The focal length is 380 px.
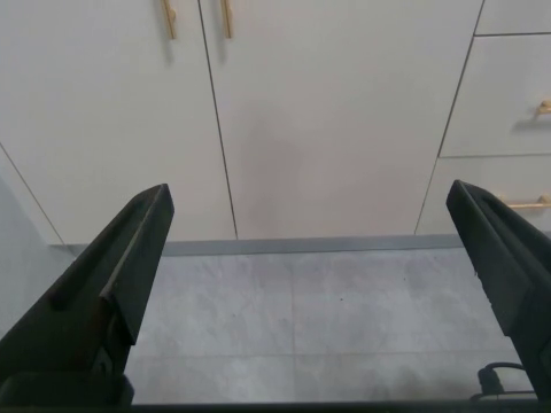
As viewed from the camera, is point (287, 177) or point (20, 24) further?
point (287, 177)

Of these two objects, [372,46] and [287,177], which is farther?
[287,177]

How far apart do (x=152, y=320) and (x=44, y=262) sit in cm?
27.6

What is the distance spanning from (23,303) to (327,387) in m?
0.634

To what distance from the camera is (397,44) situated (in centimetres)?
56.6

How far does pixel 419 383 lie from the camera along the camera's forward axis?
704 mm

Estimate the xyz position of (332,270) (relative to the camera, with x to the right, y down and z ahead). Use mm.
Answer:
(142, 157, 917)

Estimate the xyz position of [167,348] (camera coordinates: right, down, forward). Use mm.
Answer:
(-226, 295, 773)

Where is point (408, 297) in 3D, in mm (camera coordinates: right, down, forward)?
(307, 211, 845)

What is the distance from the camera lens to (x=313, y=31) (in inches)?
21.76

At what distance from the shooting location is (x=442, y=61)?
0.583m

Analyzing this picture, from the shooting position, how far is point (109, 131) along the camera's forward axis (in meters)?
0.663

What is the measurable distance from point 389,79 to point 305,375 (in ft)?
1.868

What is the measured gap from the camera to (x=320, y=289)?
87.4 cm

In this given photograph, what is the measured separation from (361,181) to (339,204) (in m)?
0.072

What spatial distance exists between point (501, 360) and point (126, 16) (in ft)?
3.006

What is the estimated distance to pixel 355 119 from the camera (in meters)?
0.652

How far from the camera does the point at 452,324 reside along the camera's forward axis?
789 mm

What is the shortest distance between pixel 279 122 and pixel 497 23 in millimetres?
368

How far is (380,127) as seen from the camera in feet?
2.174

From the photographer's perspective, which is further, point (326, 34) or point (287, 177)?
point (287, 177)
